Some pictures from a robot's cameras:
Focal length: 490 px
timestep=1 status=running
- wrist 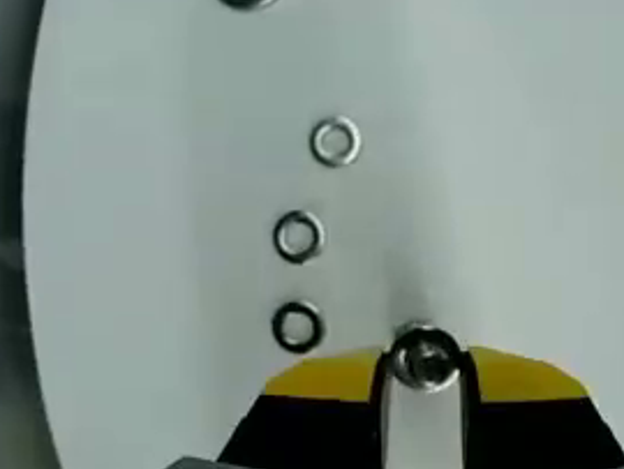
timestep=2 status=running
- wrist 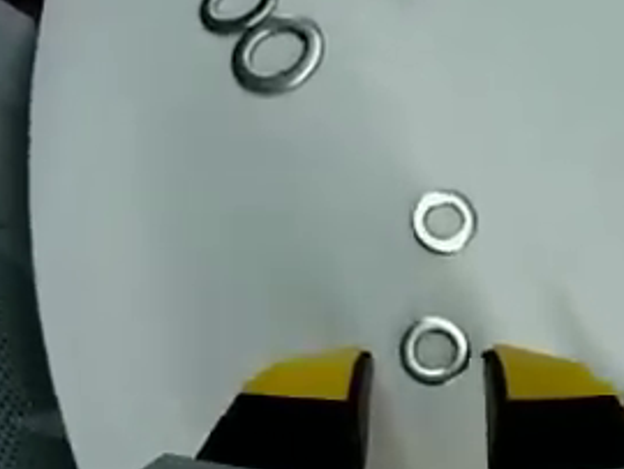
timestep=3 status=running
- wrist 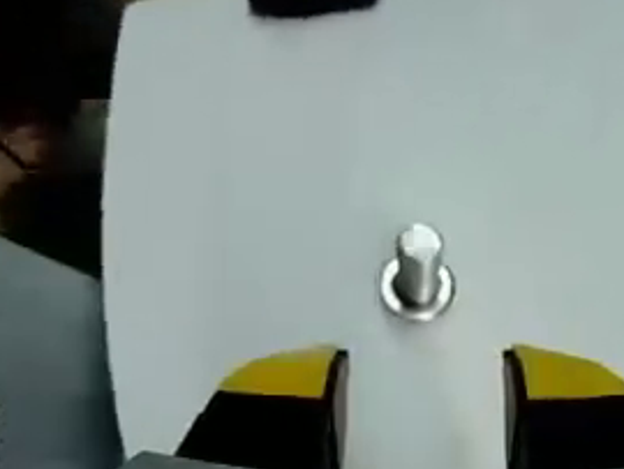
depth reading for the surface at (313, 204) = 0.296 meters
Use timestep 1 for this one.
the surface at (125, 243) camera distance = 0.195 meters
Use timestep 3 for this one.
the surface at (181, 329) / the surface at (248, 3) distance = 0.290 meters
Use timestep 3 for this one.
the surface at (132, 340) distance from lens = 0.274 meters
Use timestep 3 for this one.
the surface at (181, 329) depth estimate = 0.273 meters
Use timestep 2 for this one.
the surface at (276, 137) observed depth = 0.167 meters
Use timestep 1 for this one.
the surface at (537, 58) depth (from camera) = 0.175 meters
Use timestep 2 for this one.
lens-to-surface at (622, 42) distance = 0.144 meters
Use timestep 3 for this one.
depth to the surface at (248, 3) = 0.402 meters
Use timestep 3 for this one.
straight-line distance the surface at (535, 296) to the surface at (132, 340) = 0.230 meters
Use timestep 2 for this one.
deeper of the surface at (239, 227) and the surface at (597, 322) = the surface at (239, 227)
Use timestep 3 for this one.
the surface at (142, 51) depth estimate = 0.393 meters
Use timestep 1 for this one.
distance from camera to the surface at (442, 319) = 0.171 meters
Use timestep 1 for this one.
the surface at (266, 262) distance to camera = 0.184 meters
